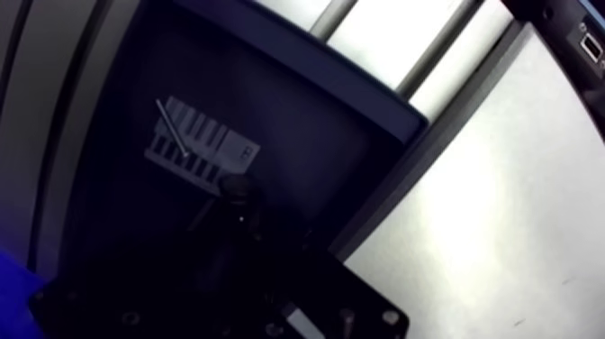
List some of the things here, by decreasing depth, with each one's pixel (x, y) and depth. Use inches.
metal rod: [445, 46], 6.1 in
metal rod: [167, 119], 6.0 in

